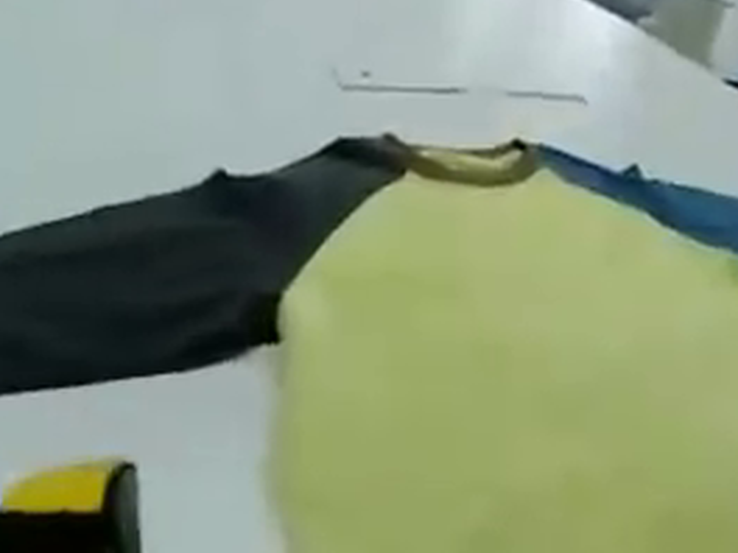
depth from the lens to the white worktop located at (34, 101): 42.2 cm
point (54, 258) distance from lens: 29.3 cm
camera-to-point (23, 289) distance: 27.2 cm
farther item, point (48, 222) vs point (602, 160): Point (602, 160)
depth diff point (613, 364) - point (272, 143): -13.3 cm
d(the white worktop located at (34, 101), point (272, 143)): 21.7 cm
